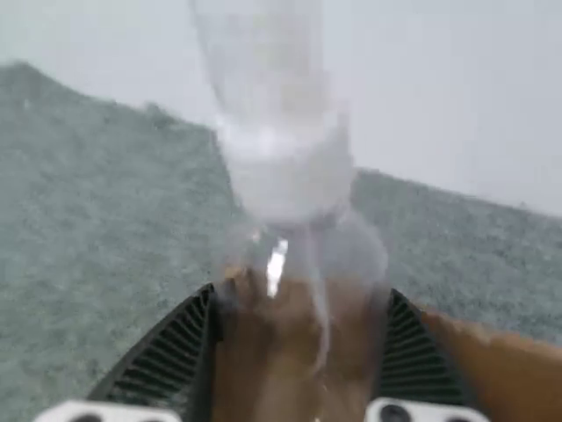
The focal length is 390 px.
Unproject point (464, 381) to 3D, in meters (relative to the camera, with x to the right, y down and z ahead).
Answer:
(0.037, 0.036, 0.083)

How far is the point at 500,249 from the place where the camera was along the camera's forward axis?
0.218 metres

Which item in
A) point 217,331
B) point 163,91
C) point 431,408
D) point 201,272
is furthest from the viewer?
point 163,91

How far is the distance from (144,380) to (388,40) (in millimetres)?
227

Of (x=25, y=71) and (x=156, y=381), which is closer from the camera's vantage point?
(x=156, y=381)

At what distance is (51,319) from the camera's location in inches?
7.38

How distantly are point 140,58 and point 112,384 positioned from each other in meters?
0.337

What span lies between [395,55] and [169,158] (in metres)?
0.176

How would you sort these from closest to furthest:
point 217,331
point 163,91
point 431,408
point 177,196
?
1. point 431,408
2. point 217,331
3. point 177,196
4. point 163,91

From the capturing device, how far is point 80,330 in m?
0.184

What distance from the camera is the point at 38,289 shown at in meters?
0.202

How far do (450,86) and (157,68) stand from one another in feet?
0.804

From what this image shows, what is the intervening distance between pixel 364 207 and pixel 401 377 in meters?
0.171

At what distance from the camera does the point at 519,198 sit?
0.794 feet

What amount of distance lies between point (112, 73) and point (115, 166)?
138 millimetres

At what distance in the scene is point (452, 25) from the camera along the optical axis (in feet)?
0.712

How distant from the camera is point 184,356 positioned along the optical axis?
0.297 feet

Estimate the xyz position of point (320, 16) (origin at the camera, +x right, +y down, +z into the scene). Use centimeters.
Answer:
(2.0, -12.4, 25.2)

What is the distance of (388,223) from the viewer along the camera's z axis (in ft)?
0.778

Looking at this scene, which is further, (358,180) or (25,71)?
(25,71)

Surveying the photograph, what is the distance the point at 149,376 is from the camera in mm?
82

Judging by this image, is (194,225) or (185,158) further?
(185,158)

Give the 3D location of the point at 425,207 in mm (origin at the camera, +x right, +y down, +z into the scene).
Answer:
(86, -3, 250)
